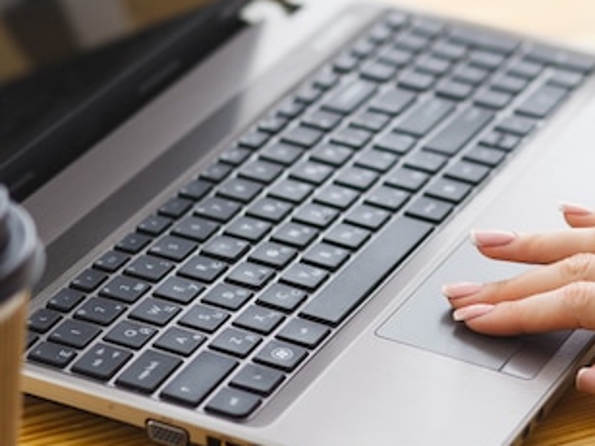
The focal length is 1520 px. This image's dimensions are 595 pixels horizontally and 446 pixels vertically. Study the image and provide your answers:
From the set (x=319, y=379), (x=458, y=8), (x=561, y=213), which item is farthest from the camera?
(x=458, y=8)

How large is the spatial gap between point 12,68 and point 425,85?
10.4 inches

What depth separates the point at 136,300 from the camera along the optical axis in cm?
78

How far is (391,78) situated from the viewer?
998 mm

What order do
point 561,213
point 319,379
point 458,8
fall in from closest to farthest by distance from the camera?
point 319,379
point 561,213
point 458,8

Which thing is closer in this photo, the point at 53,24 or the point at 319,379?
the point at 319,379

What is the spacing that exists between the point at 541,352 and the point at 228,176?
0.79 feet

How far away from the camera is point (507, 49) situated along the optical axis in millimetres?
1023

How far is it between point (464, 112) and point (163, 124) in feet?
0.62

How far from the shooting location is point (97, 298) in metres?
0.79

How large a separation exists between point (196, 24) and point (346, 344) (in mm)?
350

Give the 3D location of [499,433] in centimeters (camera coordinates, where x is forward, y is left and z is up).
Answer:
(68, -9, -9)

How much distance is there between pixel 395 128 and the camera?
3.08ft

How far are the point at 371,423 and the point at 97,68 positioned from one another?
357 millimetres

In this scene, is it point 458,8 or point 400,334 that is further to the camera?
point 458,8

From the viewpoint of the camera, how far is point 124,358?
74 centimetres

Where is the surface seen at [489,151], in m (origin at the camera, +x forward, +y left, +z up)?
(0.91, -0.12, 0.04)

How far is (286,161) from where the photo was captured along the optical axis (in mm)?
907

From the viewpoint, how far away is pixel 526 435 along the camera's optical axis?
2.29 ft

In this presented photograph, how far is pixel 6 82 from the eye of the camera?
2.92 ft

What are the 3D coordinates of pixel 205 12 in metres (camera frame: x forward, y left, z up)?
(1.03, 0.06, 0.14)

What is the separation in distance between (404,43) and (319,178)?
0.61ft
